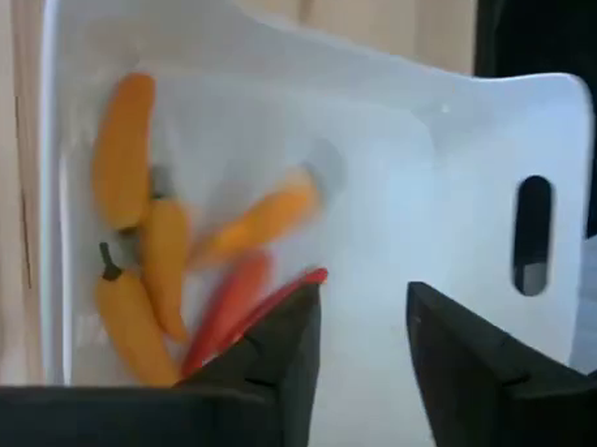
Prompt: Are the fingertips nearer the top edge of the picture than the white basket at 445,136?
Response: no

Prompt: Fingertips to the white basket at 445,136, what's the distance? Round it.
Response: 15 centimeters

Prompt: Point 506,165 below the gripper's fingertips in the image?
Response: no

